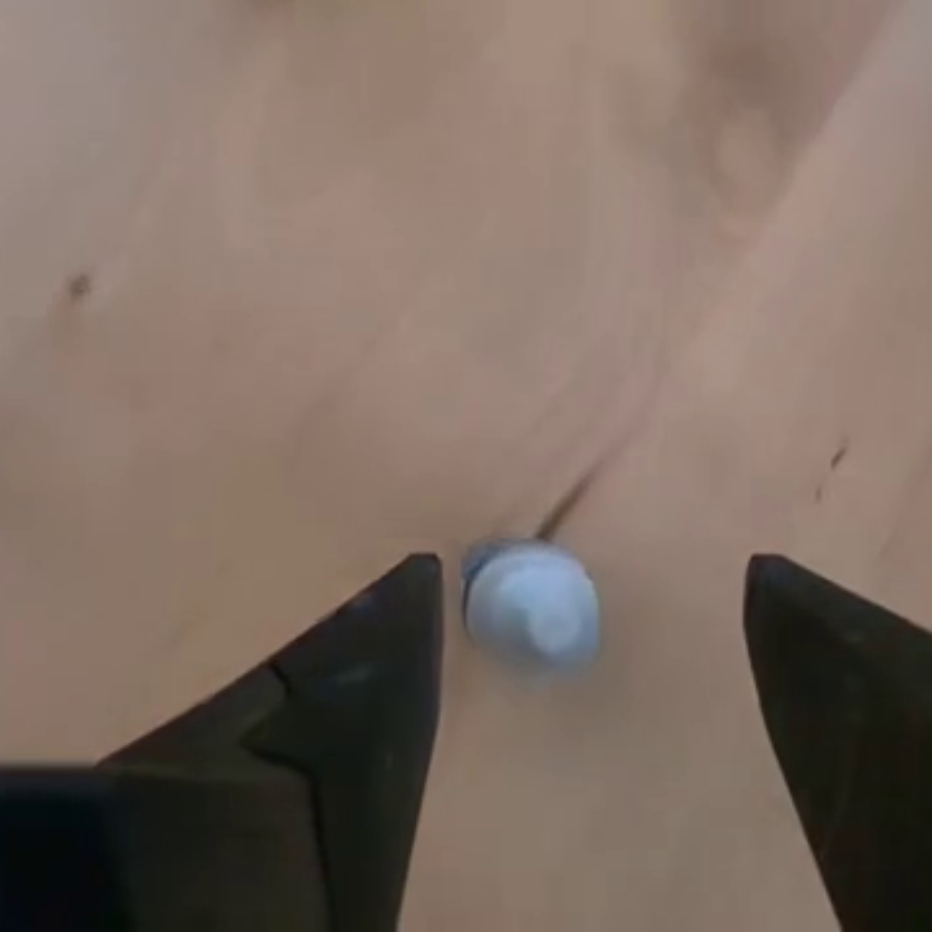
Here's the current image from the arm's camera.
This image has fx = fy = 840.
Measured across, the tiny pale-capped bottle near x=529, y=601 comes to 20 millimeters.
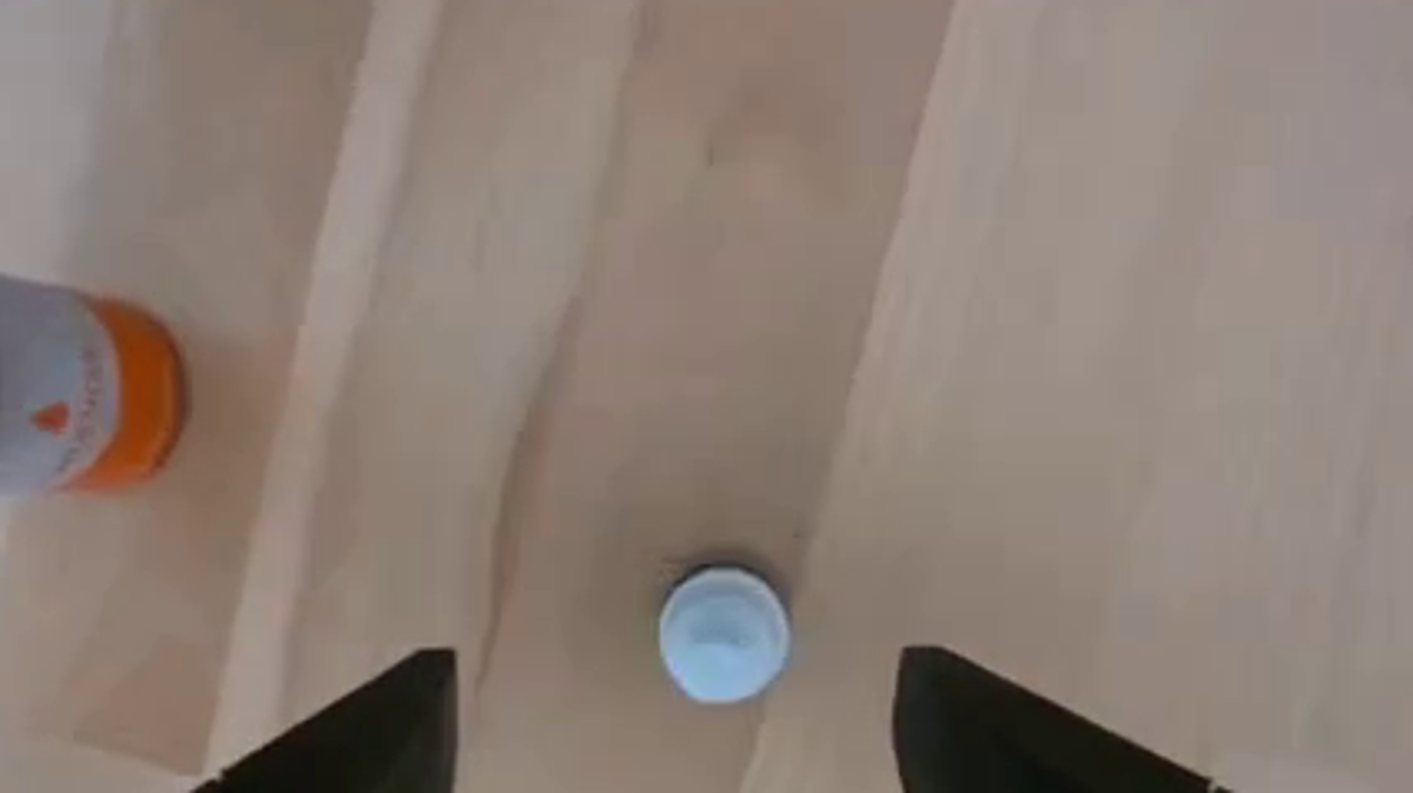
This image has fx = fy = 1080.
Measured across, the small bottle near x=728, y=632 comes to 20 millimeters.
